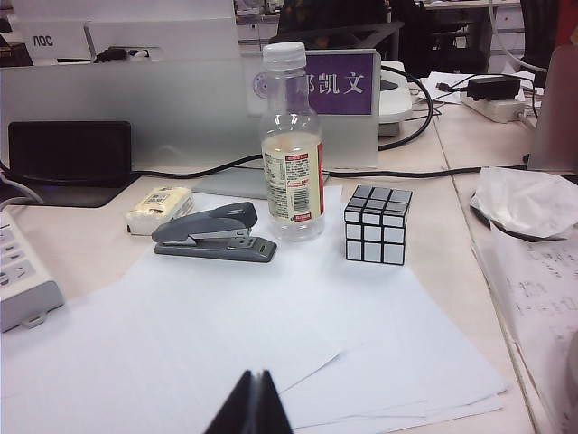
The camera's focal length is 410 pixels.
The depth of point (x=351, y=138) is 60.0 centimetres.
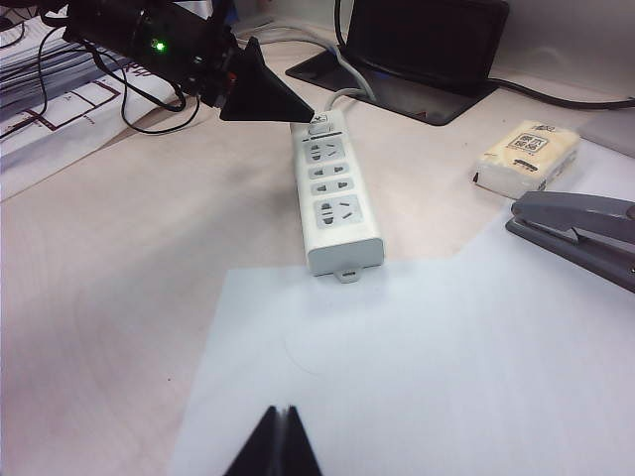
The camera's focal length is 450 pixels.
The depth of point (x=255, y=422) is 26.2 centimetres.
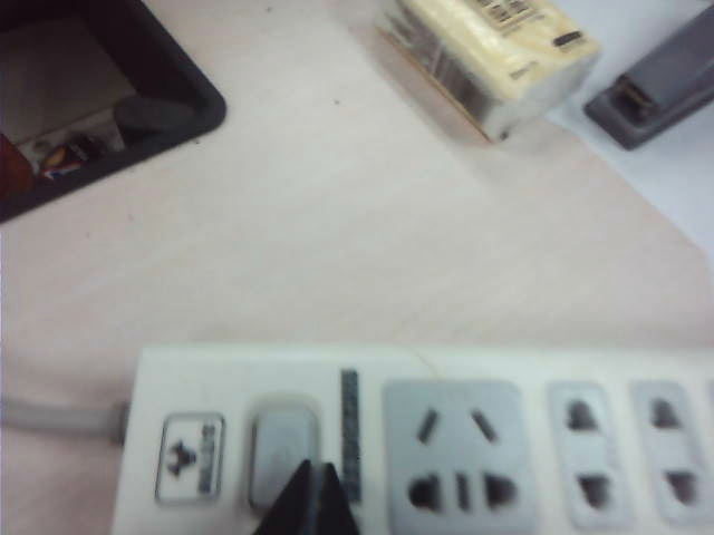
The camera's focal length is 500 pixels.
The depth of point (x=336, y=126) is 19.7 centimetres.
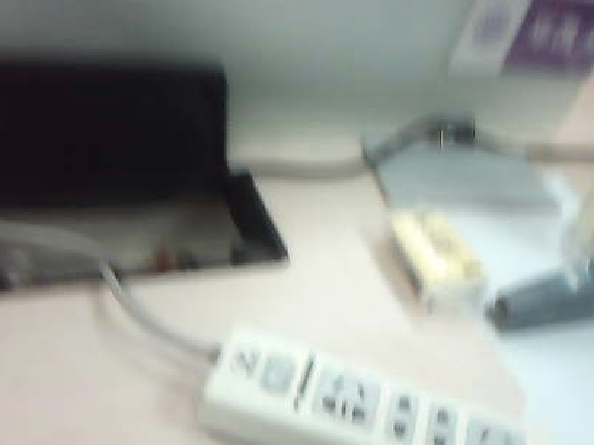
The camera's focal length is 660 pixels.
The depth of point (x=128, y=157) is 49.5 centimetres.
